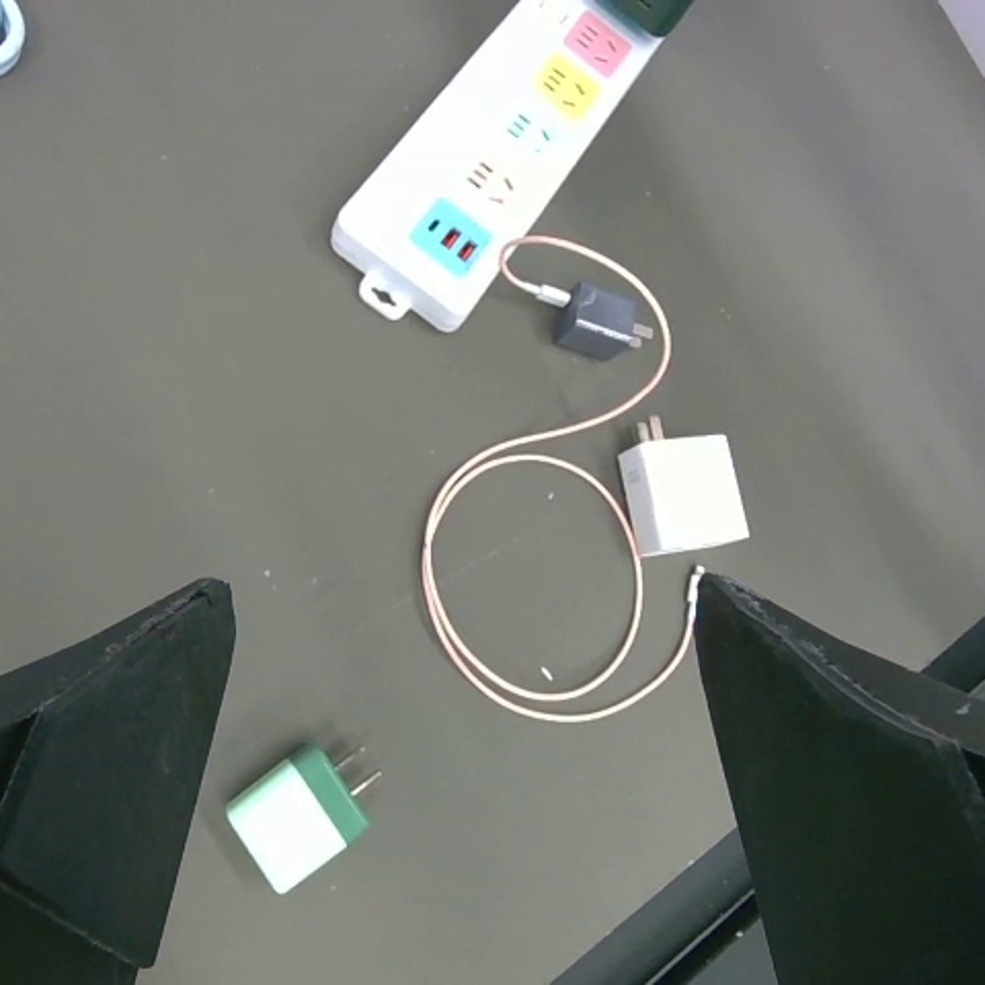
[request] As the camera sees it, on which side, right or left, is the green plug cube at (296,819) free to be touched without a sideways swipe also catching the power strip?
[reply] left
[request] If the image were mirrored left to right before planning, on which side, right or left, would the green plug cube at (296,819) appear?
[reply] right
[request] If a scanner read this picture from top to bottom, which of the green plug cube at (296,819) or the power strip would get scanned first?
[reply] the power strip
